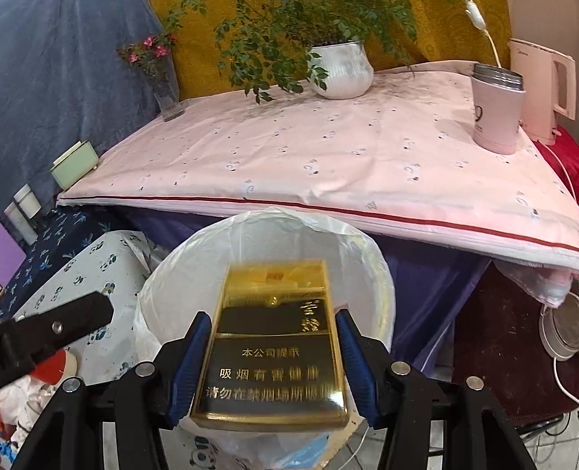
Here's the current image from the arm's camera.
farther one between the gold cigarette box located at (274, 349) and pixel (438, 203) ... pixel (438, 203)
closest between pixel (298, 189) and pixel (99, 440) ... pixel (99, 440)
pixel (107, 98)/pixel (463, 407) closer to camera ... pixel (463, 407)
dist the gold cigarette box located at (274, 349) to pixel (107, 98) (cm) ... 124.8
